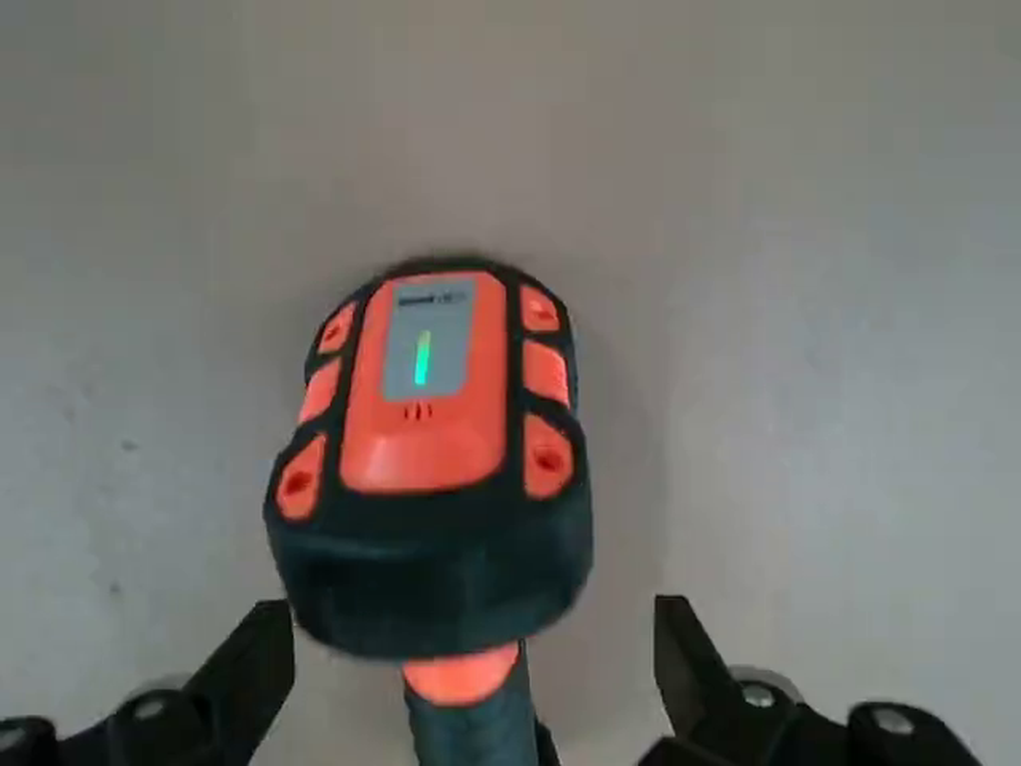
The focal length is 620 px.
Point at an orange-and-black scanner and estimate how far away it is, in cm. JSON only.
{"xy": [431, 503], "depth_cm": 11.3}
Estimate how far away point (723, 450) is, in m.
0.195
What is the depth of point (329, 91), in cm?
16.6
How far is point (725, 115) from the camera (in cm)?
16.8
